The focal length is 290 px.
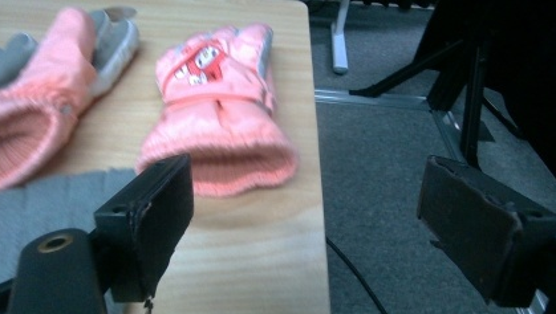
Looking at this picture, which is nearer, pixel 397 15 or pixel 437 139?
pixel 437 139

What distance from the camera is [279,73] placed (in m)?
0.298

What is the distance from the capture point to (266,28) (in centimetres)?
27.5

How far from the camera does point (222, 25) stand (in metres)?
0.362

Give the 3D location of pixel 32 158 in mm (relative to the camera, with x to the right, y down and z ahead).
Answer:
(-150, 1, 174)

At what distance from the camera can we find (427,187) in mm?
89

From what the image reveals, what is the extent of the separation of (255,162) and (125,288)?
124mm

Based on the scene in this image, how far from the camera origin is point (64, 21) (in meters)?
0.235

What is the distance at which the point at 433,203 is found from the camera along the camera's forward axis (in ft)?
0.286

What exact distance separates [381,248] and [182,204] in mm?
838

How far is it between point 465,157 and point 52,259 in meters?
1.225

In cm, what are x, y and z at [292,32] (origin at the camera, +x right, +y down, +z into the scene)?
(1.8, -15.6, 36.0)

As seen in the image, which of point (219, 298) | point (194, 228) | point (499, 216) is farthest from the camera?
point (194, 228)

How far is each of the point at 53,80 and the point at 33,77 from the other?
0.015 m

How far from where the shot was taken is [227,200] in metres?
0.193

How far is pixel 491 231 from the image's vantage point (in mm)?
65

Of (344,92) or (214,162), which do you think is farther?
(344,92)

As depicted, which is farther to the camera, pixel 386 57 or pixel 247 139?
pixel 386 57

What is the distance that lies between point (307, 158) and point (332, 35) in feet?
5.023

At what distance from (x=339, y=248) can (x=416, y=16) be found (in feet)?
5.789

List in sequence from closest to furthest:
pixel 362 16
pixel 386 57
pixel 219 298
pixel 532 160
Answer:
pixel 219 298, pixel 532 160, pixel 386 57, pixel 362 16

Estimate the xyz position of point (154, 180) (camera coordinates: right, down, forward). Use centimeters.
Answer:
(-3.3, 0.6, 7.6)

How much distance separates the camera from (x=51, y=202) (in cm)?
17.5
